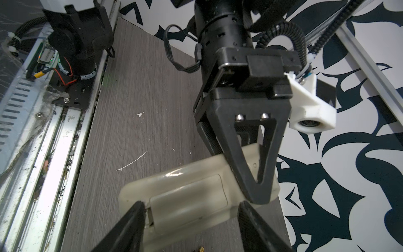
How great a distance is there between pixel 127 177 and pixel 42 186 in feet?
0.439

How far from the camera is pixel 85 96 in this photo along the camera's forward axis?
12.43 inches

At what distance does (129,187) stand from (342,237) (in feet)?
2.352

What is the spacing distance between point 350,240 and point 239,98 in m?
0.683

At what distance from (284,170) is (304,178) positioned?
0.250 ft

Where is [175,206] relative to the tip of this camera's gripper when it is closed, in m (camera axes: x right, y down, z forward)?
(-0.011, 0.002, 0.007)

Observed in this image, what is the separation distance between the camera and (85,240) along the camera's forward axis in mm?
244

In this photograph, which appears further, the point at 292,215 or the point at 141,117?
the point at 292,215

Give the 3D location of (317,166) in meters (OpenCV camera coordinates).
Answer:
(0.489, 0.141, 0.550)

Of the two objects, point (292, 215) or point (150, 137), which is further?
point (292, 215)

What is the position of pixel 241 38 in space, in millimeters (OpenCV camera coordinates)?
(45, -77, 130)

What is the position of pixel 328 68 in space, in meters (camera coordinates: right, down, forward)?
(0.555, -0.227, 0.575)

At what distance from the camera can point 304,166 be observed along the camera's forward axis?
0.582 meters

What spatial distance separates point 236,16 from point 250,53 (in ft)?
0.215

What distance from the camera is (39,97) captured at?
0.273 meters

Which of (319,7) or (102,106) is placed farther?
(319,7)

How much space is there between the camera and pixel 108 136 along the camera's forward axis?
323mm

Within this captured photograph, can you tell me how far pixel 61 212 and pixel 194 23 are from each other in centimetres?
34.3

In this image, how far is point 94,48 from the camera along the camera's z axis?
255mm

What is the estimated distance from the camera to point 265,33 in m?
0.132

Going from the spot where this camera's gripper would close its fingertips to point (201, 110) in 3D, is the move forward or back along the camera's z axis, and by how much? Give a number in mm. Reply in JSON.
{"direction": "forward", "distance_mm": 42}

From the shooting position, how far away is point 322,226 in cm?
50.6

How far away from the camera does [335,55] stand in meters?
0.563

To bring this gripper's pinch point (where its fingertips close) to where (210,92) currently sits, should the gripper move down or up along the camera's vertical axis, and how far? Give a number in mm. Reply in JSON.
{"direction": "up", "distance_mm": 76}

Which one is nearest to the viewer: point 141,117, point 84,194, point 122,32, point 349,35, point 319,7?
point 84,194

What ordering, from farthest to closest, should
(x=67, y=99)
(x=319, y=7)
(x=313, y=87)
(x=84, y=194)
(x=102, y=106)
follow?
(x=319, y=7) → (x=102, y=106) → (x=67, y=99) → (x=84, y=194) → (x=313, y=87)

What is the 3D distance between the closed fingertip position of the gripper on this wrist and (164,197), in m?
0.020
